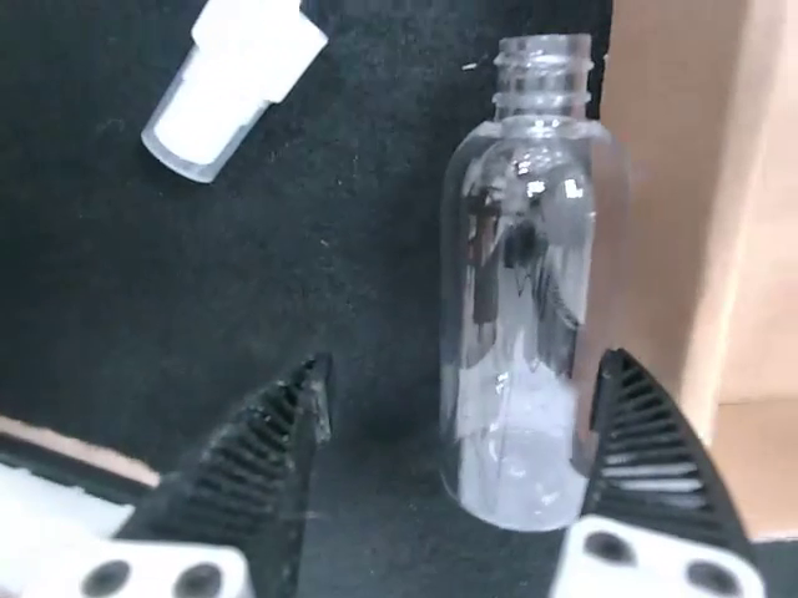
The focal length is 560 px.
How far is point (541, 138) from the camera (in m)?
0.11
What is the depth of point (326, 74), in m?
0.13
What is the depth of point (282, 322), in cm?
15.4
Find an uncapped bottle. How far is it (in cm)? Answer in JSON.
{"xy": [530, 287], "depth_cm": 11.9}
